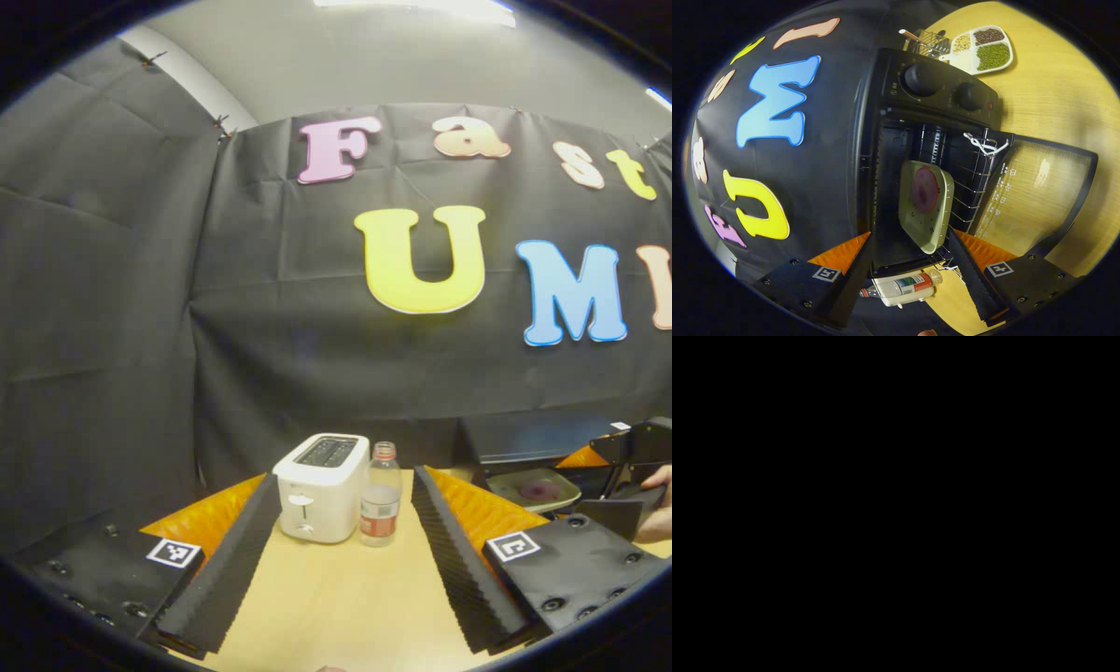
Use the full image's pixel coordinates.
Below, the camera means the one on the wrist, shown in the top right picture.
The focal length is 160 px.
Q: Tell me which of the surface at (x=932, y=276) and the open oven at (x=931, y=116) is more distant from the lens.
A: the surface at (x=932, y=276)
Q: What is the depth value of the surface at (x=1031, y=153)? Say it as you would aloud.
A: one hundred twenty-nine millimetres
Q: What's the distance from my viewpoint to the surface at (x=843, y=166)? Say it as you would aloud.
A: three hundred ninety-nine millimetres
